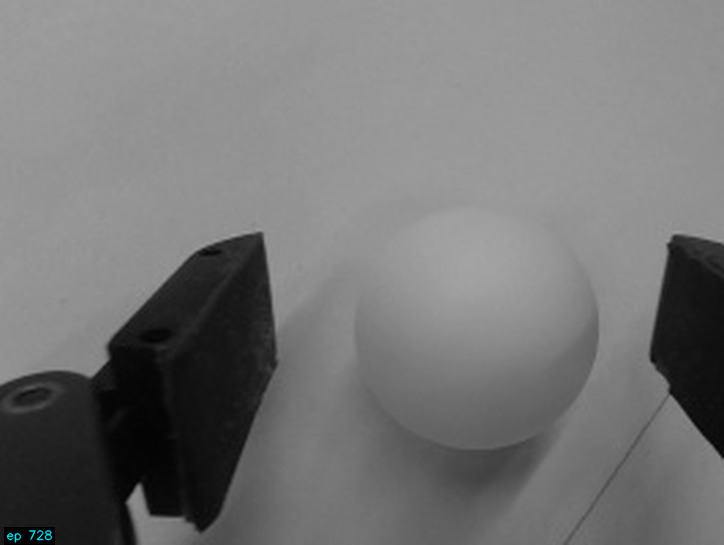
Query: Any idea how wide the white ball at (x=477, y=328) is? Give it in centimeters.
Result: 4
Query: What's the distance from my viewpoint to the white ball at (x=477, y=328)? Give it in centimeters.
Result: 8
